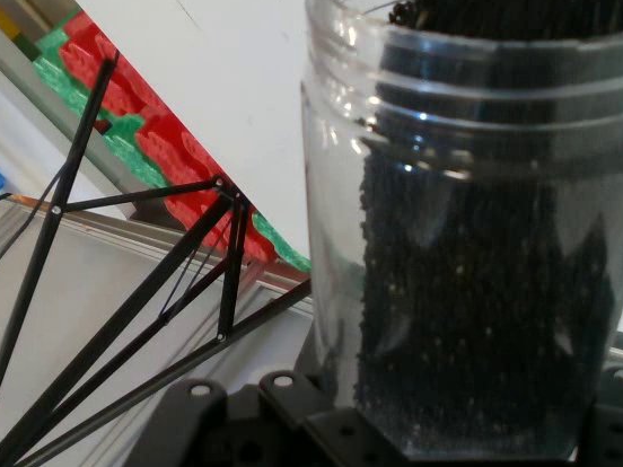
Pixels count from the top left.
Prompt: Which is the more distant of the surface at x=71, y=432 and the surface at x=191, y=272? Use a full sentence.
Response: Depth comparison of the surface at x=71, y=432 and the surface at x=191, y=272: the farther is the surface at x=191, y=272.

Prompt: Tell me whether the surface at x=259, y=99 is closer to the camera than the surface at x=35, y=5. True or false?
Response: True

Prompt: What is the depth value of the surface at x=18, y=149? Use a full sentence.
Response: From where the picture was taken, the surface at x=18, y=149 is about 140.3 cm away.

